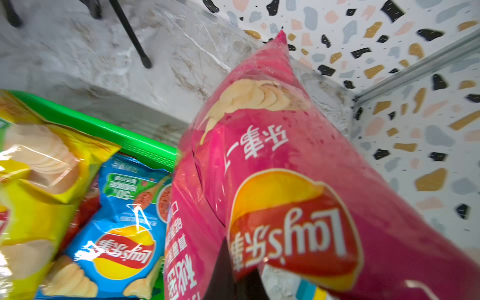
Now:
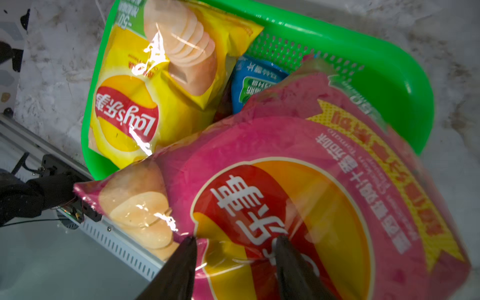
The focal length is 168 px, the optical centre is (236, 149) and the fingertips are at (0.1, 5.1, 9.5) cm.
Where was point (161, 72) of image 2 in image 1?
[18, 180]
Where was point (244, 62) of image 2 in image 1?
[110, 160]
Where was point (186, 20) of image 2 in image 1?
[52, 142]
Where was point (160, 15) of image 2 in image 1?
[24, 138]
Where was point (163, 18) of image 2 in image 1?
[27, 140]
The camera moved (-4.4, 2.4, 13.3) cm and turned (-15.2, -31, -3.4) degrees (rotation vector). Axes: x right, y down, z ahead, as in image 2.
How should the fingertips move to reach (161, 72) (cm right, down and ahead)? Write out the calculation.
Match in image 1: (18, 180)
Lens distortion: small, but non-square pixels can throw off triangulation
Depth: about 16.0 cm
Right of the camera: about -7.1 cm
Down from the camera: about -6.8 cm
Offset = (right, down, depth) - fingertips = (-7.1, -6.8, 16.0) - (0.1, 5.1, 9.5) = (-7.2, -11.9, 6.5) cm
Would the fingertips close on that exact spot? no
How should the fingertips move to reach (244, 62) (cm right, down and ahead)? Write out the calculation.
Match in image 1: (110, 160)
Lens distortion: small, but non-square pixels can throw off triangulation
Depth: about 20.2 cm
Right of the camera: about 1.0 cm
Down from the camera: about -9.7 cm
Offset = (right, down, depth) - fingertips = (1.0, -9.7, 20.2) - (0.1, 5.1, 9.5) = (0.9, -14.8, 10.7) cm
Would the fingertips close on that exact spot? no
